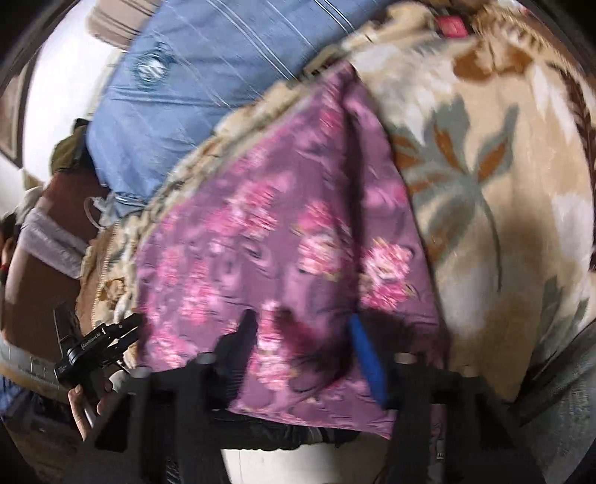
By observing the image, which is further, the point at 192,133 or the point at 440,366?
the point at 192,133

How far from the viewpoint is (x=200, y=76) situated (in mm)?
347

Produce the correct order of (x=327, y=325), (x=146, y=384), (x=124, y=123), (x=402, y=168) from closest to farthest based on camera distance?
(x=146, y=384)
(x=327, y=325)
(x=402, y=168)
(x=124, y=123)

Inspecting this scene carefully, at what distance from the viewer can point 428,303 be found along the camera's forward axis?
0.105 meters

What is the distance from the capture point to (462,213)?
108mm

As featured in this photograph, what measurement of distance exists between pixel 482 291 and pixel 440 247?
36 millimetres

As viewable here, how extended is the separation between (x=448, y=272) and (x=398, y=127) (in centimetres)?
11.5

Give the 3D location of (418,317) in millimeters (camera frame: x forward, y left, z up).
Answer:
(105, -61, -33)

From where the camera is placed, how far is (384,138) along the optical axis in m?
0.137

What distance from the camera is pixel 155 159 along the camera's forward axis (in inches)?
19.75

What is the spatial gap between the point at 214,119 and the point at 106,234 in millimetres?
482

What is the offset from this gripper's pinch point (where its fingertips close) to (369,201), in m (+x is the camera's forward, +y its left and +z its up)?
(0.002, -0.040, 0.068)

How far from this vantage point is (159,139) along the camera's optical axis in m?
0.462

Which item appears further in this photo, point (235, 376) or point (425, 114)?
point (425, 114)

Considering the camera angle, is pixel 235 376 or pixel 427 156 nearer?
pixel 235 376

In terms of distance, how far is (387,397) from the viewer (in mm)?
63

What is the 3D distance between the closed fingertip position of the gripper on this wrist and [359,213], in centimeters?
6.9

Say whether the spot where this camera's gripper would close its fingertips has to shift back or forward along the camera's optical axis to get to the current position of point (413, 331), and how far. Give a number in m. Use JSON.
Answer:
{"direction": "back", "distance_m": 0.025}

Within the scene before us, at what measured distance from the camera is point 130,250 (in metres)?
0.462

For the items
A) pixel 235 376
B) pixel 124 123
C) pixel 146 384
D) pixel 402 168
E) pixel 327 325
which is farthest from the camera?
pixel 124 123

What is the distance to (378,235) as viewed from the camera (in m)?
0.124

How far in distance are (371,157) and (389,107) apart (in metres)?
0.068

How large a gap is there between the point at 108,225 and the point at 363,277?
83.6 centimetres

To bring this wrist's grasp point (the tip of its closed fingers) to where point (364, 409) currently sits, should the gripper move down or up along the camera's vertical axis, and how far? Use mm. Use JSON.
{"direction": "down", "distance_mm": 58}

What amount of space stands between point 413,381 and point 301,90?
38.7 cm

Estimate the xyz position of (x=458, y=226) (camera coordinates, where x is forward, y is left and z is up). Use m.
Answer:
(0.108, -0.089, 0.016)

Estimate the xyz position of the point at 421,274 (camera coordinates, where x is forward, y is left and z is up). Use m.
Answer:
(0.111, -0.065, -0.011)
